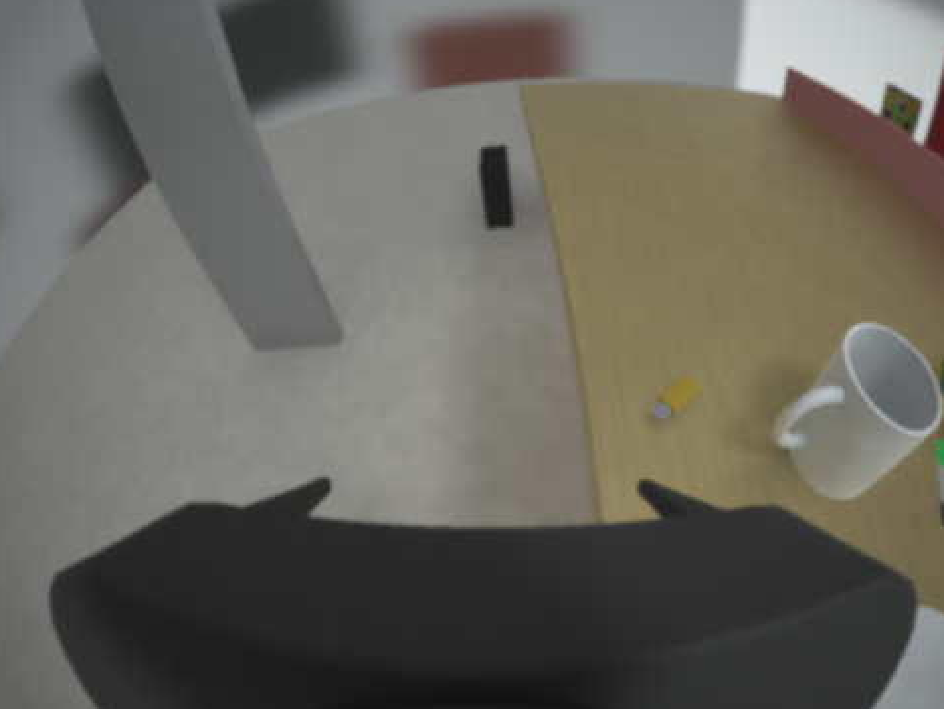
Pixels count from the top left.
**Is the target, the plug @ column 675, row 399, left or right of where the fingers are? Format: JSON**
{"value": "right"}

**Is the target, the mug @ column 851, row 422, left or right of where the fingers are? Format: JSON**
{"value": "right"}

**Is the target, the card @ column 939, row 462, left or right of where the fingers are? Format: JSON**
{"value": "right"}

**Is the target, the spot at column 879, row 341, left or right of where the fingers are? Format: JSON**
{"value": "right"}

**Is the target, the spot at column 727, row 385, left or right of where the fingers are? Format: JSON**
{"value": "right"}

